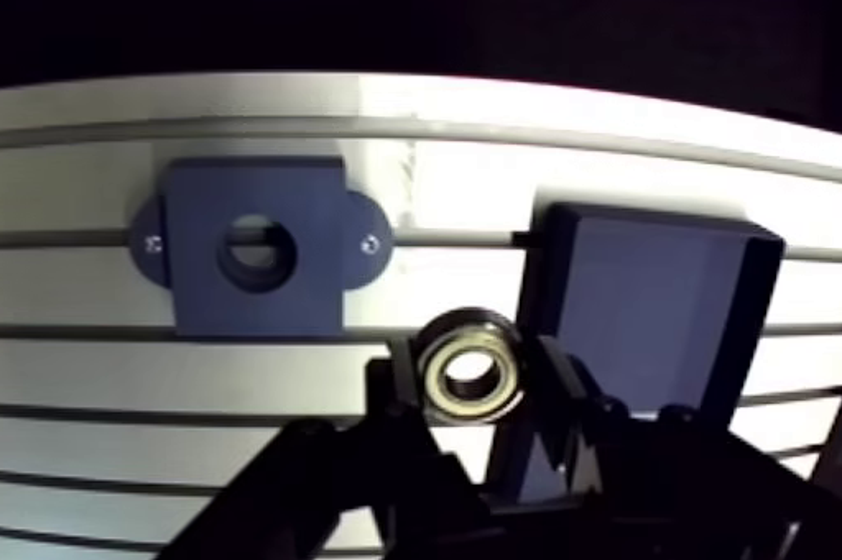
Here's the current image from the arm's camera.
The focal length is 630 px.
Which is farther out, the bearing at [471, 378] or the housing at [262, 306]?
The housing
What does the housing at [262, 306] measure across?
About 7.8 cm
